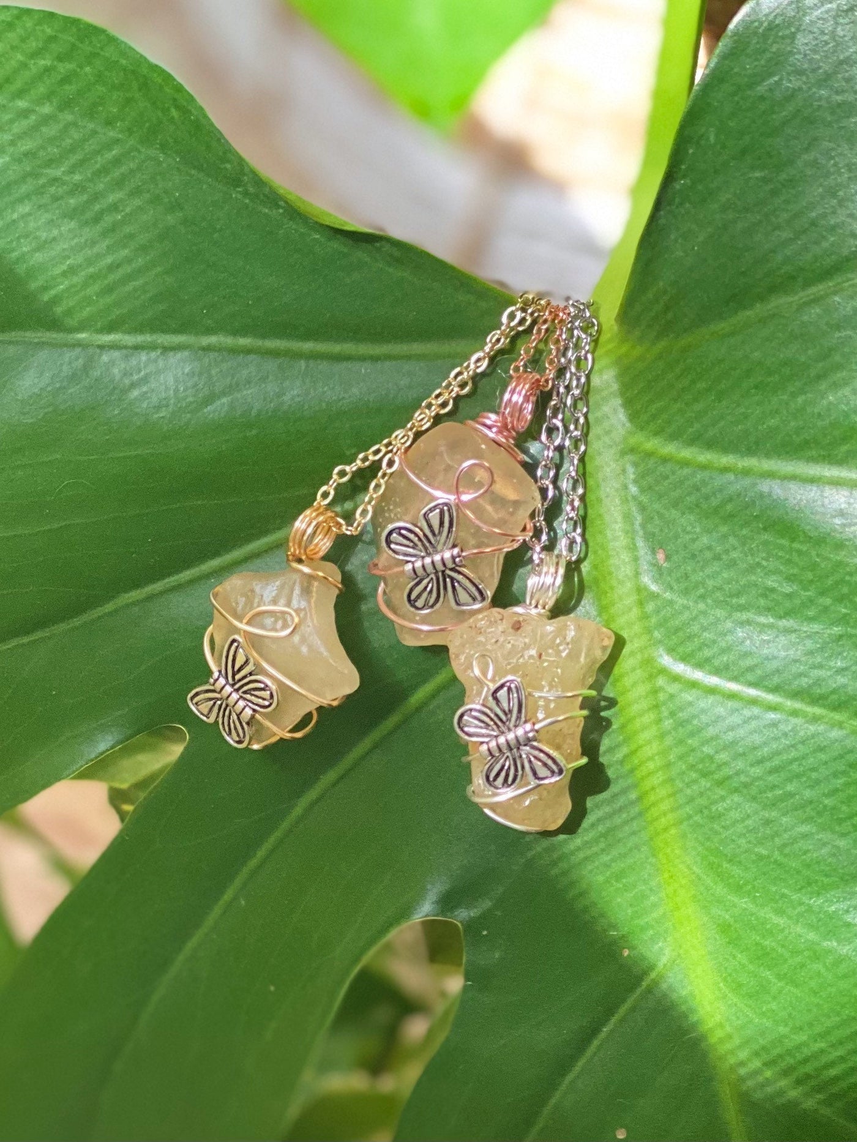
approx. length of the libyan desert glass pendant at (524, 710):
2.7cm
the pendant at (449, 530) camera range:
16.7cm
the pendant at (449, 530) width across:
1.8cm
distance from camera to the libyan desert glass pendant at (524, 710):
16.4cm
